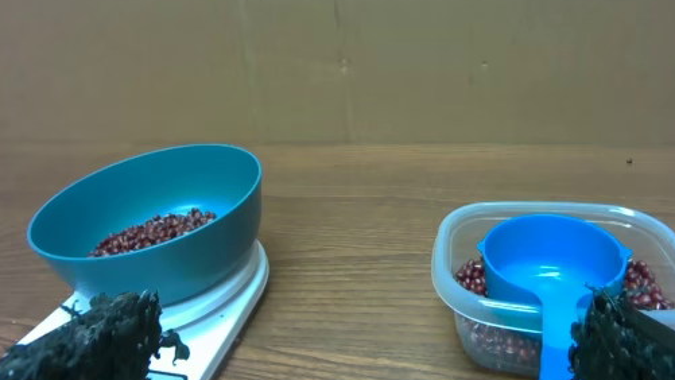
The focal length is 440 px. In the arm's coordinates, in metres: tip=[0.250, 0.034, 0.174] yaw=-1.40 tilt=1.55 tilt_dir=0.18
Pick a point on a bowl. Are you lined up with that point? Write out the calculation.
Bowl: pixel (150, 232)
Going straight down, the gripper lands: below the picture
Offset right in the picture: about -0.206 m
Offset up in the picture: about 0.239 m
Picture right, in the arm's axes = (cos(yaw), sin(yaw)) = (cos(-1.40), sin(-1.40)) = (0.170, -0.985)
Picture up, in the arm's axes = (-sin(yaw), cos(yaw)) = (0.985, 0.170)
Move = offset right * picture right + offset up * picture up = -0.206 * (0.170, -0.985) + 0.239 * (0.985, 0.170) = (0.200, 0.244) m
New position = tip + move = (0.250, 0.034) + (0.200, 0.244) = (0.450, 0.278) m
Distance to move = sqrt(0.200^2 + 0.244^2) = 0.315 m
Lined up (within 0.02 m)? 0.315 >= 0.02, so no
